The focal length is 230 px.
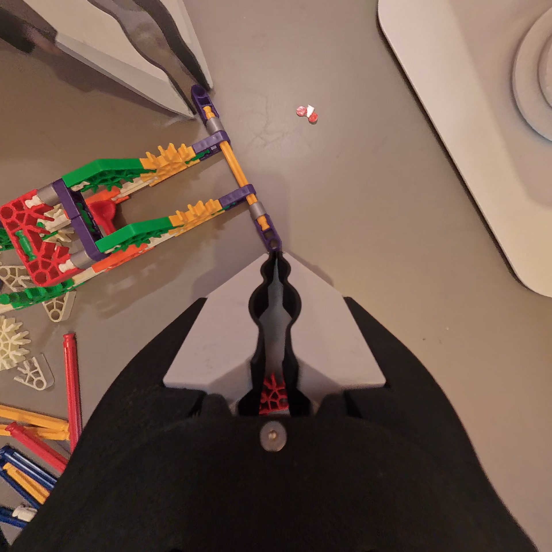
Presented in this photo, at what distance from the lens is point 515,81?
0.134m

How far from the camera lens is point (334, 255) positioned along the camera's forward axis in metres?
0.153

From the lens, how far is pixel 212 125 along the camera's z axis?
14.7 cm

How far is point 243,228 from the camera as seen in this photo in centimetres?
15.6

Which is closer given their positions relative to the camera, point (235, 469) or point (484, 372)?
point (235, 469)

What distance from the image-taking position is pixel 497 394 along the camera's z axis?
0.149 meters

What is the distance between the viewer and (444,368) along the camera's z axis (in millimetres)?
151

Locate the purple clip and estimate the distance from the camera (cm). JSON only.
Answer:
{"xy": [269, 236], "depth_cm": 15.1}

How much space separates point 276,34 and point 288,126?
0.058 m

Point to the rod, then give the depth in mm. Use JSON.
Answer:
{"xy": [237, 170], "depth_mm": 148}

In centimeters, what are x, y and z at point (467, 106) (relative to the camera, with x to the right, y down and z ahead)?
(11.6, -10.3, 14.0)

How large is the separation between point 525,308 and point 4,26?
1.131ft

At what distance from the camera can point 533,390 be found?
0.484 ft

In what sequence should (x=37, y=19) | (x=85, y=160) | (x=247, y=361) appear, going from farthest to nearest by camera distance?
1. (x=85, y=160)
2. (x=37, y=19)
3. (x=247, y=361)

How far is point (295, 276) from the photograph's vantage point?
10.8 cm

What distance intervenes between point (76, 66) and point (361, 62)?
0.191m

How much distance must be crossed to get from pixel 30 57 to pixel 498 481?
0.423 meters

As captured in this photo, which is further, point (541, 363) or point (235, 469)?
point (541, 363)

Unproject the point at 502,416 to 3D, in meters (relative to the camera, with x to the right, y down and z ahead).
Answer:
(0.146, 0.091, 0.149)
